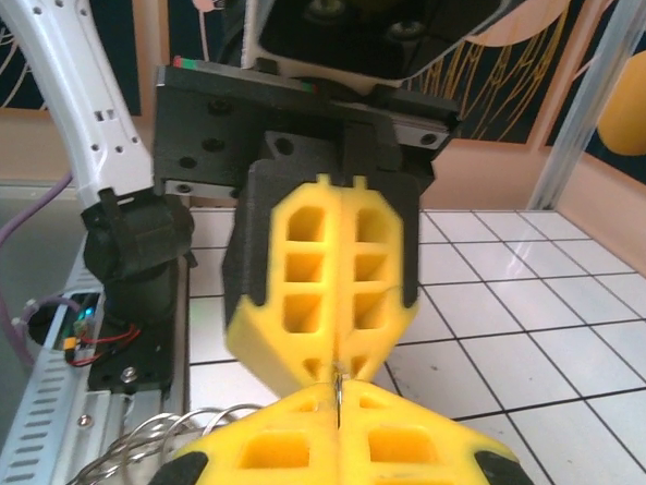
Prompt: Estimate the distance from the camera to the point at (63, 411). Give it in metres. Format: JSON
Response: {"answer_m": 0.357}

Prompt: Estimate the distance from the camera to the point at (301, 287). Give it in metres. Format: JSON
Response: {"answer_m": 0.112}

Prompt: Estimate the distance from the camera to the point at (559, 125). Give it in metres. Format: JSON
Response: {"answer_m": 0.835}

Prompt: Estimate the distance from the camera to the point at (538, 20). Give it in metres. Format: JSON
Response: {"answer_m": 0.725}

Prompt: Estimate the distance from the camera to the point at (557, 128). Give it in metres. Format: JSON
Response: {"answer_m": 0.838}

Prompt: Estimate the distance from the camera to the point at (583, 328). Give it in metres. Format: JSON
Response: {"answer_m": 0.550}

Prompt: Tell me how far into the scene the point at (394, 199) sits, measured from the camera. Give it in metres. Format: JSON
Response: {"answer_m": 0.125}

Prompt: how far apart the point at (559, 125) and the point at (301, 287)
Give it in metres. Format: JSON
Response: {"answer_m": 0.895}

